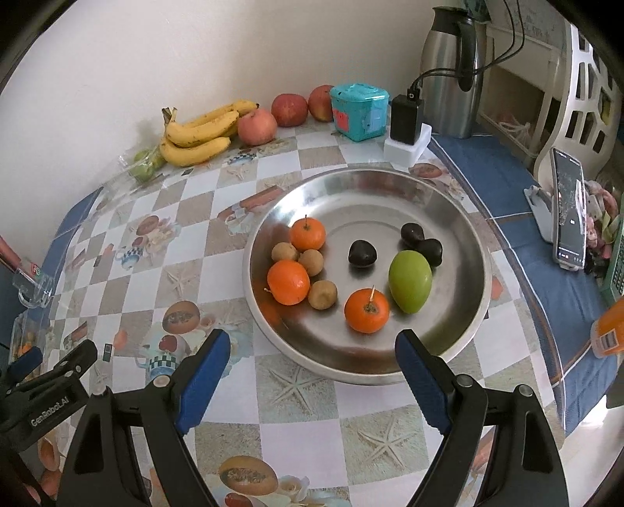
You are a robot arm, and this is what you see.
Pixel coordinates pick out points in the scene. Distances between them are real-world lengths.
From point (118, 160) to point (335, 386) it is 68.4 centimetres.
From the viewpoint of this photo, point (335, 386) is 17.6 centimetres away.
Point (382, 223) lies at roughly 25.5 centimetres from the camera.
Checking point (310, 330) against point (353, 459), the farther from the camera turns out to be point (310, 330).
